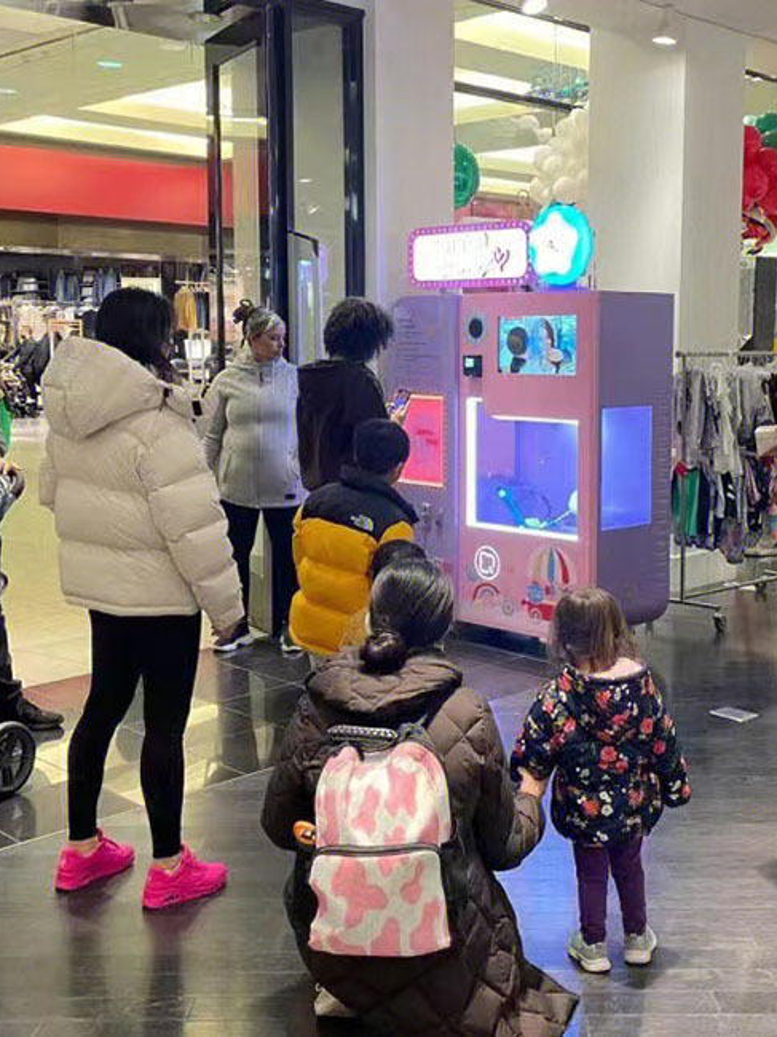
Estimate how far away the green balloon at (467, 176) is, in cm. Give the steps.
Endpoints: (459, 142), (459, 210)
Actual size ≈ 40.0 cm
Size in the image = 210 − 142 = 68 px
Focal length ≈ 1260 px
Depth = focal length × actual size / size in the image = 1260 × 40.0 / 68 = 741.2 cm
